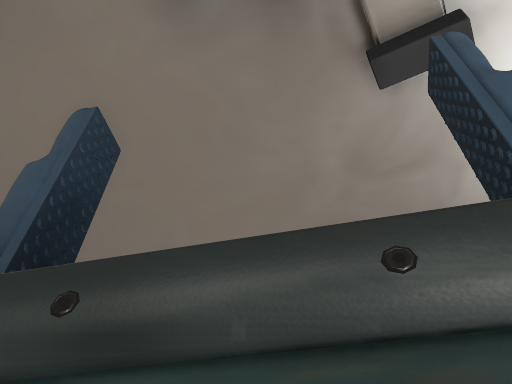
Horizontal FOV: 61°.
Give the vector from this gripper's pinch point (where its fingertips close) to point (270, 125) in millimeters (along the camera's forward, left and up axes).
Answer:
(79, -6, 3)

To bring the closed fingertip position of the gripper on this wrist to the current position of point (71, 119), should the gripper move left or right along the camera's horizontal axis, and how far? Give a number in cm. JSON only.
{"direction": "left", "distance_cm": 6.3}

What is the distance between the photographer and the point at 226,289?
0.205ft

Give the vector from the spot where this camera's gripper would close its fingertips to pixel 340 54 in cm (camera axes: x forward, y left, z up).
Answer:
(5.2, -3.8, 3.2)

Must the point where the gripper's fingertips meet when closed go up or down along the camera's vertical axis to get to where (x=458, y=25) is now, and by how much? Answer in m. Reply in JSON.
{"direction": "up", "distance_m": 0.033}

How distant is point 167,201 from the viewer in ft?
0.880

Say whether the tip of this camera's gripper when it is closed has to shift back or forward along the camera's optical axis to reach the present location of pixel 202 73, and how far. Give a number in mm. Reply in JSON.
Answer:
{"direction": "forward", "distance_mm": 62}

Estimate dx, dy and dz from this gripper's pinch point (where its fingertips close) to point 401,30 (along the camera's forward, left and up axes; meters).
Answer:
(0.034, -0.060, 0.036)

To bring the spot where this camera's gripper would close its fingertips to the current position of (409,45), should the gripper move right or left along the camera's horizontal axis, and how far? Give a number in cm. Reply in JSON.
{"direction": "right", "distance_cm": 6.0}

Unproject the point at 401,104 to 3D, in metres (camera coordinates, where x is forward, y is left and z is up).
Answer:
(0.217, -0.073, 0.044)

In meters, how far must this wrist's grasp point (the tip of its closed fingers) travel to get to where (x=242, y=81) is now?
0.068

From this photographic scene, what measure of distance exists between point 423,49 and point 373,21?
0.024 m

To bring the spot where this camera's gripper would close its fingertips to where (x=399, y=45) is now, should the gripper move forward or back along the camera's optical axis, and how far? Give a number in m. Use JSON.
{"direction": "forward", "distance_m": 0.028}

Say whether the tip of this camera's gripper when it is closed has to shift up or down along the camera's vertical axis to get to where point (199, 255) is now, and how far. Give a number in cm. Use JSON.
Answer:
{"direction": "down", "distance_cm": 4.2}

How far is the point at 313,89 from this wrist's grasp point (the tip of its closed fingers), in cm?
7.2

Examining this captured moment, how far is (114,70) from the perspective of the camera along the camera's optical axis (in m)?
0.212

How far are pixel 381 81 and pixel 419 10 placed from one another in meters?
0.031

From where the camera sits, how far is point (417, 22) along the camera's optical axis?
7.12 inches

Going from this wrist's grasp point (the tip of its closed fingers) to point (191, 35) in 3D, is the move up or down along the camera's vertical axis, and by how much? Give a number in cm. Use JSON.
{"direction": "up", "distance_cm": 4.0}
